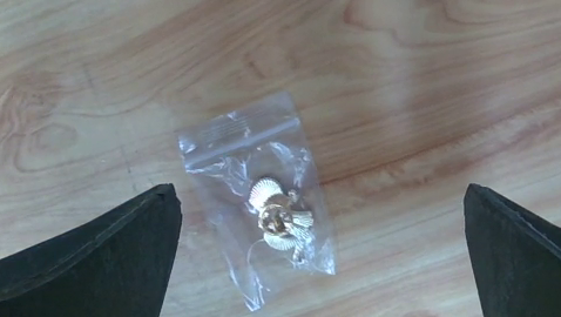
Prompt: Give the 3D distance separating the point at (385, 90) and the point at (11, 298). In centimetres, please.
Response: 11.6

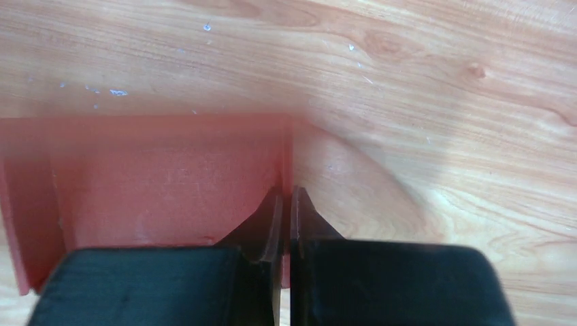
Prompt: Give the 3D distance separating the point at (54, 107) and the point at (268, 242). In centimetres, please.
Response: 13.5

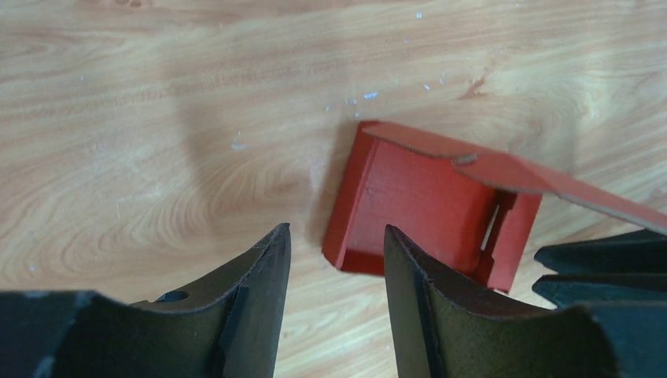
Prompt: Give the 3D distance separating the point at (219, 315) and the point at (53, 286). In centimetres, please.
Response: 15.1

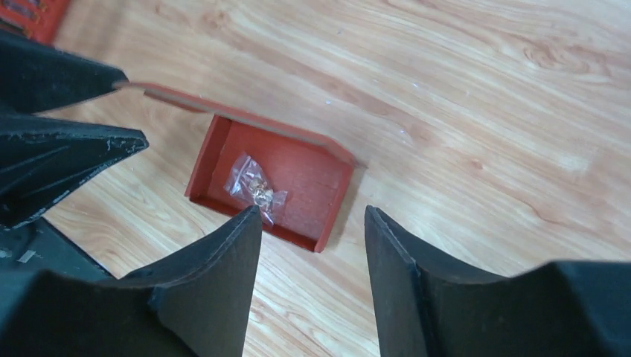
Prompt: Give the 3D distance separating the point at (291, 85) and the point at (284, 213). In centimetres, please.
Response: 11.6

